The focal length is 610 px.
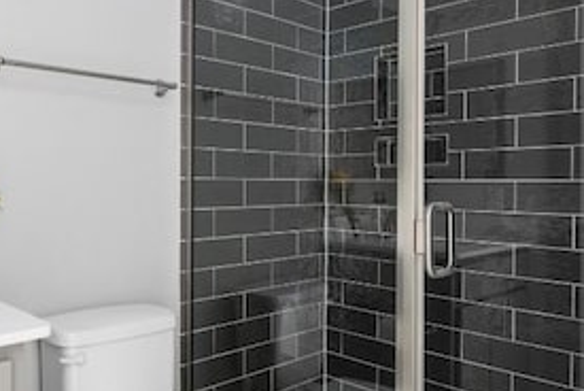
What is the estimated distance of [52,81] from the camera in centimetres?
160

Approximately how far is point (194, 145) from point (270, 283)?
0.55 meters

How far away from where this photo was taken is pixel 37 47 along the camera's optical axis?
5.12 feet

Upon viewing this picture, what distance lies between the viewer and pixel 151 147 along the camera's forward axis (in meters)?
1.93

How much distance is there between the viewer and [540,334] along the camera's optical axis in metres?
2.02

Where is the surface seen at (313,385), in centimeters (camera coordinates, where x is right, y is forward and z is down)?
(5, 225, 67)

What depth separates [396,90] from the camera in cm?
168

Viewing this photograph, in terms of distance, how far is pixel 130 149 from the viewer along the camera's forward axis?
1857mm

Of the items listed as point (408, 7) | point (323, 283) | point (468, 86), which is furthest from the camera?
point (323, 283)

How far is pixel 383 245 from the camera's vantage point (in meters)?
1.85

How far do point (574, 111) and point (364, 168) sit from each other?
0.58m

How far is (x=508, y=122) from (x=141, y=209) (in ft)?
3.69

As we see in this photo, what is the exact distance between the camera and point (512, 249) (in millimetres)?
1992

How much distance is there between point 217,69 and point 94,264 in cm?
79

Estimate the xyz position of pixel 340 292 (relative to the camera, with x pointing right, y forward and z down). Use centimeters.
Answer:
(14, 218, 33)

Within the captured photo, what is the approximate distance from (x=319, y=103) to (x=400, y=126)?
547 mm

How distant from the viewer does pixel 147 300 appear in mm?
1933

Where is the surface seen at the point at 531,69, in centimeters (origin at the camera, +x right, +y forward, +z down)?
(66, 197, -37)

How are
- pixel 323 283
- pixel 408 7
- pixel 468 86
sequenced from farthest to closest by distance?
pixel 323 283 > pixel 468 86 > pixel 408 7

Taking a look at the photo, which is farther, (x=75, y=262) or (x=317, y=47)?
(x=317, y=47)

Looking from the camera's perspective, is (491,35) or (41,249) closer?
(41,249)

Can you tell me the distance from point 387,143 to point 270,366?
92 cm

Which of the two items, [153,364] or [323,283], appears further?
[323,283]
